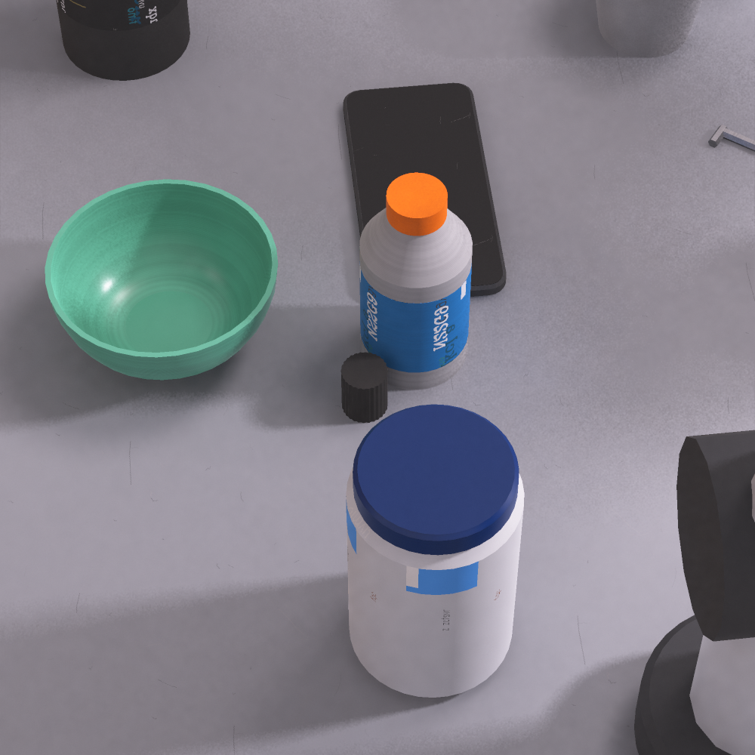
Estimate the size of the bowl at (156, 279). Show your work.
Physical span ~ 11.8 cm
Endpoints: (45, 279), (275, 279)
Span in the image = 275 - 45 = 230 px
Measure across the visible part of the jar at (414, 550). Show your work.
Physical span ~ 7.6 cm
Endpoints: (347, 550), (519, 550)
Span in the image = 519 - 347 = 172 px
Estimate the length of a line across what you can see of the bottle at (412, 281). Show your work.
Physical span ~ 5.5 cm
Endpoints: (360, 281), (470, 281)
Span in the image = 470 - 360 = 110 px
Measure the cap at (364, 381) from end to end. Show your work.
Physical span ~ 3.7 cm
Endpoints: (364, 352), (364, 422)
Span in the image = 422 - 352 = 70 px
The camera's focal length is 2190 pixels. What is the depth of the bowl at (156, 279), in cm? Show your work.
Depth = focal length * physical span / span in the image = 2190 * 11.8 / 230 = 112.4 cm
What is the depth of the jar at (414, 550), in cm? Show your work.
Depth = focal length * physical span / span in the image = 2190 * 7.6 / 172 = 96.8 cm
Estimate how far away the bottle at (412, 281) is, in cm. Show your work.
Depth = focal length * physical span / span in the image = 2190 * 5.5 / 110 = 109.5 cm
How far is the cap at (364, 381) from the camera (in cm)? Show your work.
Depth = focal length * physical span / span in the image = 2190 * 3.7 / 70 = 115.8 cm
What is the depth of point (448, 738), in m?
1.02
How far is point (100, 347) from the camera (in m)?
1.10
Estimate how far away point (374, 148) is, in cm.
124.2
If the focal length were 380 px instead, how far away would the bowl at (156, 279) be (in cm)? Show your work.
Depth = focal length * physical span / span in the image = 380 * 11.8 / 230 = 19.5 cm
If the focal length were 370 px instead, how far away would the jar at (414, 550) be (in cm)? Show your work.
Depth = focal length * physical span / span in the image = 370 * 7.6 / 172 = 16.3 cm
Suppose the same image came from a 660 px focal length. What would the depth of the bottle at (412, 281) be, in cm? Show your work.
Depth = focal length * physical span / span in the image = 660 * 5.5 / 110 = 33.0 cm
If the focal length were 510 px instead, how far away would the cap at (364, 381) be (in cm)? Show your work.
Depth = focal length * physical span / span in the image = 510 * 3.7 / 70 = 27.0 cm
